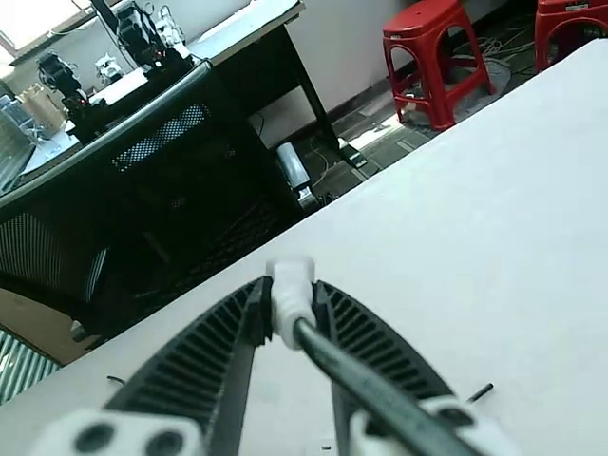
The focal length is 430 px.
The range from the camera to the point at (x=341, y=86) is 82 in.
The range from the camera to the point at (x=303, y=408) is 13 in.
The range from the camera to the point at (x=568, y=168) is 15 in.
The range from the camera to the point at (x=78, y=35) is 67 in.
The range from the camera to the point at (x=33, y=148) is 63 in.
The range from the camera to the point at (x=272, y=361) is 15 in.
